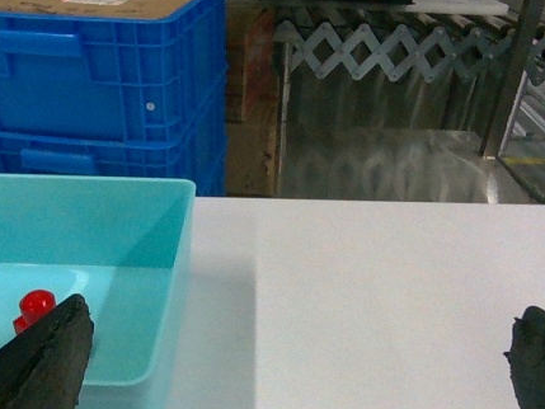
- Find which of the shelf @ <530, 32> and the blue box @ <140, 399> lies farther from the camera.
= shelf
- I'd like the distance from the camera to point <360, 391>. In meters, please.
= 0.410
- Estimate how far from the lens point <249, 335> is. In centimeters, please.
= 45.2
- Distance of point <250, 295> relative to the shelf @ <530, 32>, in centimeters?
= 111.1
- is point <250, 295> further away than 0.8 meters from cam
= nope
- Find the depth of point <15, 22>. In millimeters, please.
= 605
